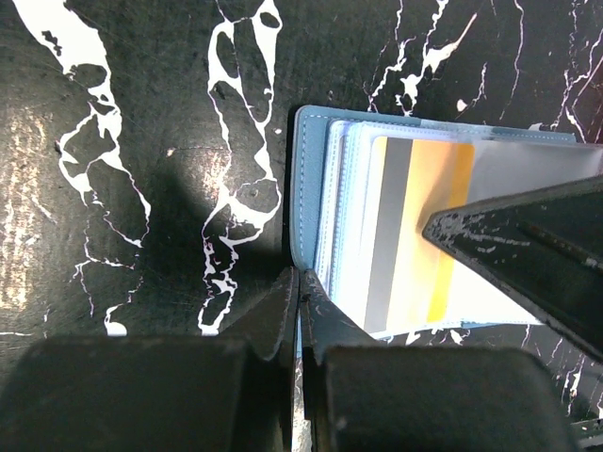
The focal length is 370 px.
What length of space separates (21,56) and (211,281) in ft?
0.295

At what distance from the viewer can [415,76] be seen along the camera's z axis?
157 millimetres

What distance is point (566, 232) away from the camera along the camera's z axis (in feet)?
0.403

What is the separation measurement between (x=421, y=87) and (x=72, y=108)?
13.4 cm

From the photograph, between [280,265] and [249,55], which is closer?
[249,55]

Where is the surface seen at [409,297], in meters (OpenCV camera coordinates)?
(0.049, 0.031, 0.167)

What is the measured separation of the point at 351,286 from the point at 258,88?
3.38 inches

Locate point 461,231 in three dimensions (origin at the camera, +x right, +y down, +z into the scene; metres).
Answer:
(0.063, 0.001, 0.145)

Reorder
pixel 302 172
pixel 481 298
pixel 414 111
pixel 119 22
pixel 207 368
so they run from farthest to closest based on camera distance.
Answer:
pixel 481 298
pixel 414 111
pixel 302 172
pixel 119 22
pixel 207 368

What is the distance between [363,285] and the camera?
15.6 centimetres

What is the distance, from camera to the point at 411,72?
0.155m

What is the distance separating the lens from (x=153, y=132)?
0.395ft

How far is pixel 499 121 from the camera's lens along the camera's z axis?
18.3 centimetres

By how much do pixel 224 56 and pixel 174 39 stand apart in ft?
0.054

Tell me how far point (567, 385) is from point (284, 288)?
0.914ft

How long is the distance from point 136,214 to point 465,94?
15.2 cm

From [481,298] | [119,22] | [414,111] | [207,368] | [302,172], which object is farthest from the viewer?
[481,298]

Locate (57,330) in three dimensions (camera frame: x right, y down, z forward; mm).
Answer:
(-82, 34, 122)

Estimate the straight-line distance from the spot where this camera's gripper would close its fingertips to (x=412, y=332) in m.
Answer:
0.079

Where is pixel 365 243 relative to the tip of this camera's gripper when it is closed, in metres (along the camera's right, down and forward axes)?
(0.028, -0.014, 0.002)

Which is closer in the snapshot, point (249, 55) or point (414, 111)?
point (249, 55)

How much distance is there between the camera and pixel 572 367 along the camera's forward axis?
0.890ft

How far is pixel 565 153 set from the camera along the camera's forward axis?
191mm

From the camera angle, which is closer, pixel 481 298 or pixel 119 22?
pixel 119 22

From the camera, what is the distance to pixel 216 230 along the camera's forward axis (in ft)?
0.448

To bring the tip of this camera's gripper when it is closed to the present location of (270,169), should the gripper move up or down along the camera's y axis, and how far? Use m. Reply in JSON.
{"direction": "up", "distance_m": 0.042}

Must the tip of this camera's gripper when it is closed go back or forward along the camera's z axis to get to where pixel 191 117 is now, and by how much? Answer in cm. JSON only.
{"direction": "back", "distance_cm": 2.5}
